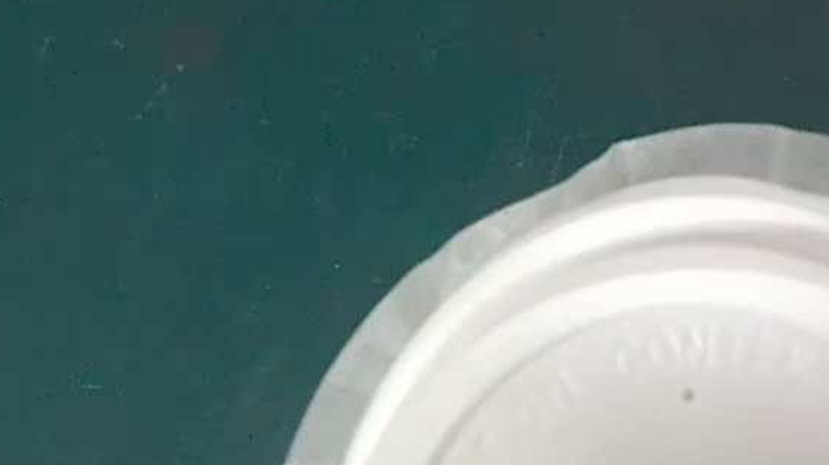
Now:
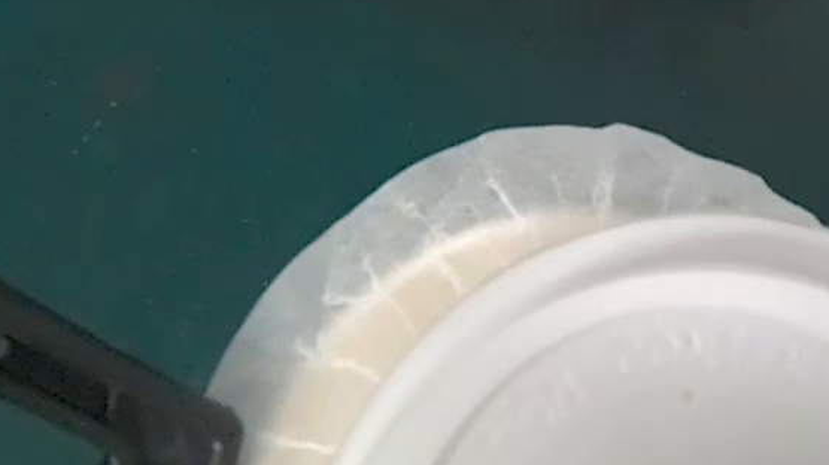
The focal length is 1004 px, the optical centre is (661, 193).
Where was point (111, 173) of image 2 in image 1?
[176, 140]
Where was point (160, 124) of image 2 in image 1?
[228, 90]
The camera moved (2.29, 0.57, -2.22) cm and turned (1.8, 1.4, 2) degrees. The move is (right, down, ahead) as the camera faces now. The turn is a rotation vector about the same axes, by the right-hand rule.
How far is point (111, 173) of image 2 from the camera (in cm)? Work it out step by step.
Same point in image 1: (176, 140)
Lens distortion: small
Corrected for the turn = (176, 140) rotated by (-1.8, -1.4, -2) degrees = (145, 189)
Disparity in x = 145 - 111 = 34 px
Pixels from centre = 145 - 661 = -516 px
Depth = (focal length * move right - pixels from centre * move ahead) / disparity = (1004 * 2.29 - (-516) * (-2.22)) / 34 = (2299.16 - 1145.52) / 34 = 1153.64 / 34 = 33.9 cm
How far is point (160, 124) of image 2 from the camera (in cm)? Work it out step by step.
Same point in image 1: (228, 90)
Lens distortion: small
Corrected for the turn = (228, 90) rotated by (-1.8, -1.4, -2) degrees = (197, 137)
Disparity in x = 197 - 160 = 37 px
Pixels from centre = 197 - 661 = -464 px
Depth = (focal length * move right - pixels from centre * move ahead) / disparity = (1004 * 2.29 - (-464) * (-2.22)) / 37 = (2299.16 - 1030.08) / 37 = 1269.08 / 37 = 34.3 cm
